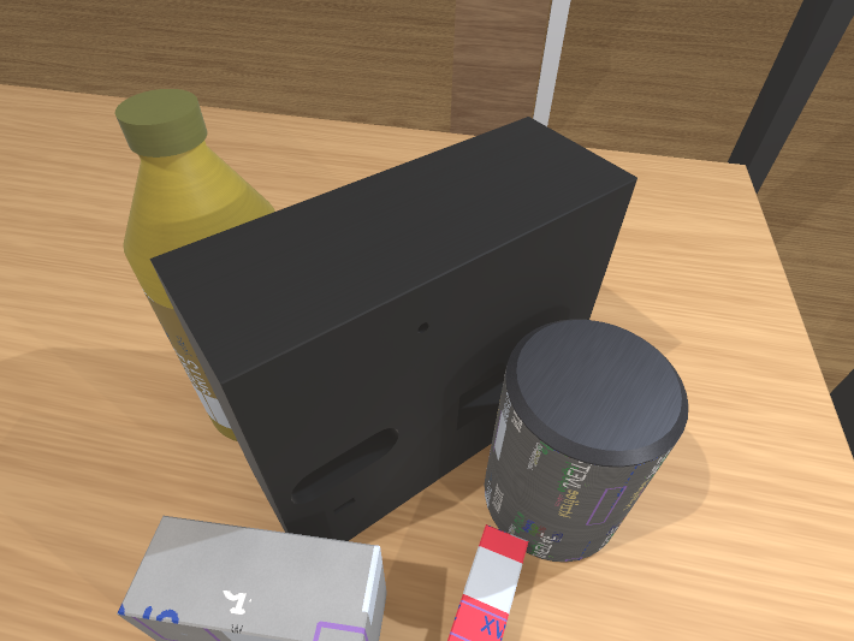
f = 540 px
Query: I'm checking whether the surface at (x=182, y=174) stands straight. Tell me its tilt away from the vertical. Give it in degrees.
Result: 27
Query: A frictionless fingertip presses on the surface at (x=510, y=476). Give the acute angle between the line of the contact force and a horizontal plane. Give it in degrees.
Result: 0
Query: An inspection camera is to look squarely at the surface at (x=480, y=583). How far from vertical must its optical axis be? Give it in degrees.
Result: 0
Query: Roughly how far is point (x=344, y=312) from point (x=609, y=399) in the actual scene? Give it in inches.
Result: 4
